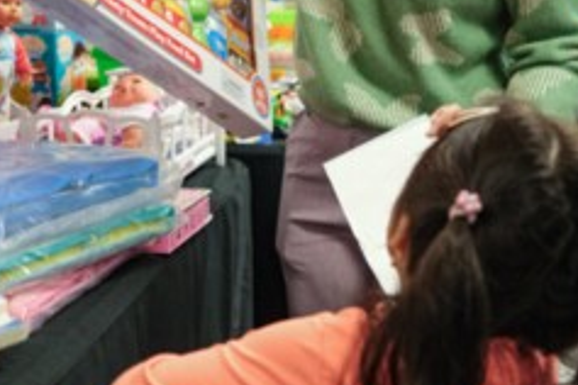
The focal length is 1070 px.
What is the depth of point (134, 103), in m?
1.444
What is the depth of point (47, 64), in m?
1.474
